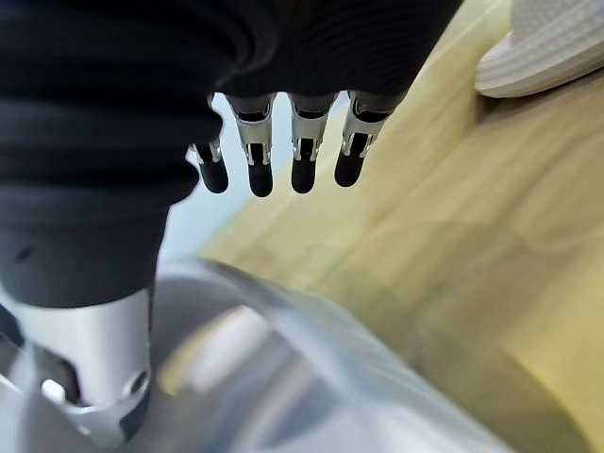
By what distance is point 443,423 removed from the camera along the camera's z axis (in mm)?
82

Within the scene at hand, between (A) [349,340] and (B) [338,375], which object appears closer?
(B) [338,375]

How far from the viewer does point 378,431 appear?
83mm

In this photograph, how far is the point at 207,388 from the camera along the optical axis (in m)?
0.15

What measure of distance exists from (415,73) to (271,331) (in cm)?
12.7

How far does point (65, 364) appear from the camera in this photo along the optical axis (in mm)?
62

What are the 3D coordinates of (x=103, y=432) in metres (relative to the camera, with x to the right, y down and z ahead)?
(-0.045, 0.047, 0.073)

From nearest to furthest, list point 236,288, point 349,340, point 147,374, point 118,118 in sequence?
point 118,118
point 147,374
point 236,288
point 349,340

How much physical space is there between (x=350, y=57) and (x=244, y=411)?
146 millimetres

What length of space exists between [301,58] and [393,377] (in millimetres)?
98

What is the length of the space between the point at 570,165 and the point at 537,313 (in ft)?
0.32

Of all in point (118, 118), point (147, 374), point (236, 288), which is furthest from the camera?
point (236, 288)

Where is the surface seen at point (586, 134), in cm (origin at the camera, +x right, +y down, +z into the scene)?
(17.5, -6.3, 17.3)

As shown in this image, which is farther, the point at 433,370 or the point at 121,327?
the point at 433,370

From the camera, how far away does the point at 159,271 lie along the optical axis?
0.14m

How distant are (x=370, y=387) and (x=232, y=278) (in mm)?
60

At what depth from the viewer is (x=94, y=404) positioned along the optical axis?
0.07 m

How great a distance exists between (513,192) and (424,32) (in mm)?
158

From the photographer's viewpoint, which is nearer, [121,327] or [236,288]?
[121,327]

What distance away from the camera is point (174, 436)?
0.13m

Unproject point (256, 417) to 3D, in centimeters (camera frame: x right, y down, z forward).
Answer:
(-1.5, 8.2, 13.8)

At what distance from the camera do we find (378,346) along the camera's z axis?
0.533ft

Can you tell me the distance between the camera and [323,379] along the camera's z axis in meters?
0.14
